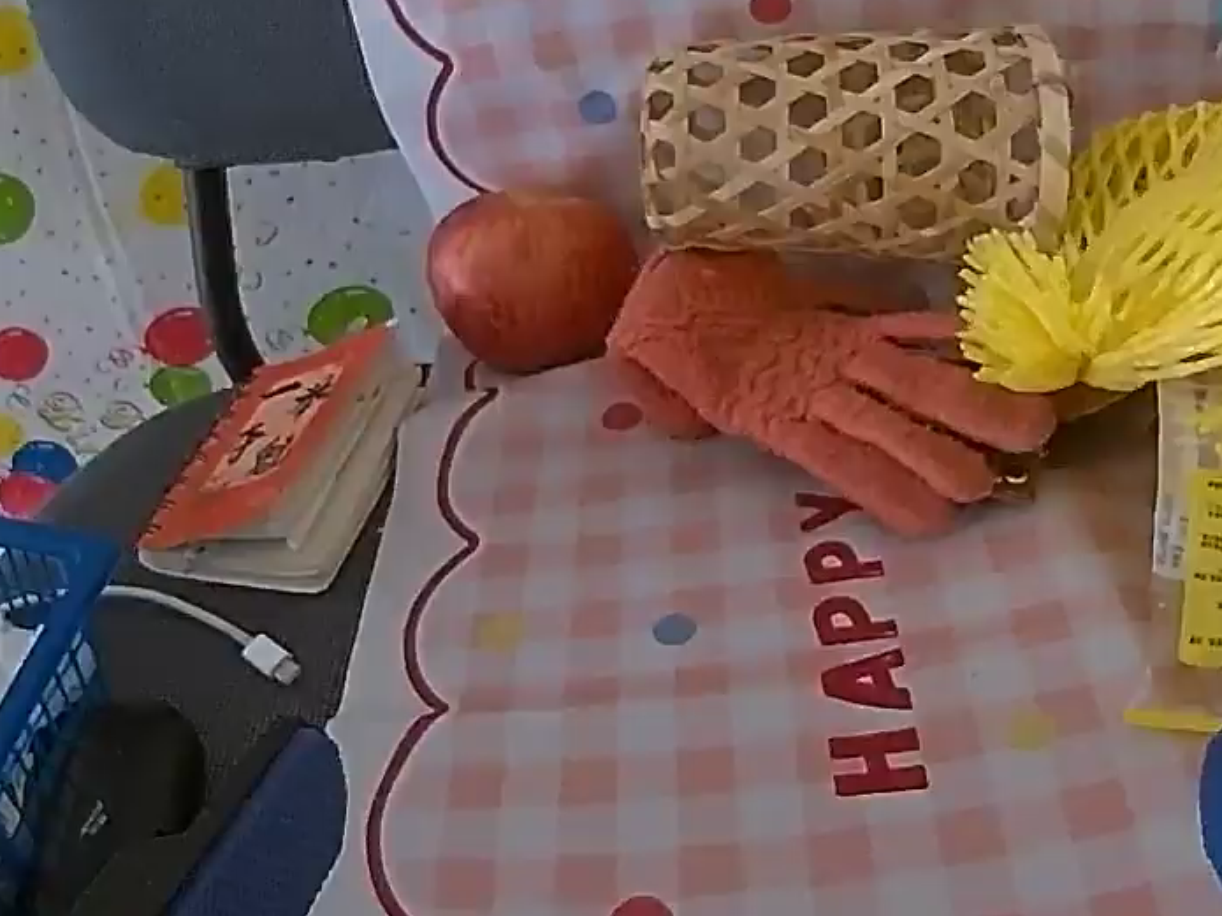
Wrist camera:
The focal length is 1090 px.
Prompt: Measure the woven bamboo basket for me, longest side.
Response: 13.4 cm.

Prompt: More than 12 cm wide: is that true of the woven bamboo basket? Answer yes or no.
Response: No.

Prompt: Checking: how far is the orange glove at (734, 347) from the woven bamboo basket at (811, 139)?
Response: 7.1 cm.

